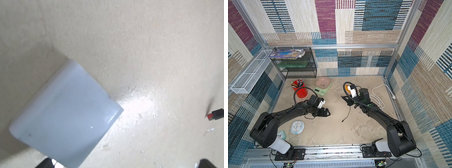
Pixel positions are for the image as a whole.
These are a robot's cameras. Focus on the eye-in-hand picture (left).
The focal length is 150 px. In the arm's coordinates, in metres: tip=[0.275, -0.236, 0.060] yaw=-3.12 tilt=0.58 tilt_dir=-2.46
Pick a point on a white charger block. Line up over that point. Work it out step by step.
White charger block: pixel (66, 117)
Going straight down, the gripper lands at: (105, 135)
Error right in the picture ≈ -0.033 m
Error up in the picture ≈ 0.029 m
Picture right, in the arm's axes = (cos(yaw), sin(yaw)) = (cos(-3.12), sin(-3.12)) = (-1.000, -0.022)
Picture up, in the arm's axes = (-sin(yaw), cos(yaw)) = (0.022, -1.000)
Move = error right × picture right + error up × picture up = -0.033 × (-1.000, -0.022) + 0.029 × (0.022, -1.000) = (0.034, -0.028) m
Goal = tip + move = (0.275, -0.236) + (0.034, -0.028) = (0.309, -0.264) m
Length of the move = √(0.034² + (-0.028)²) = 0.044 m
Lined up to begin with (within 0.02 m)? 0.044 ≥ 0.02, so no
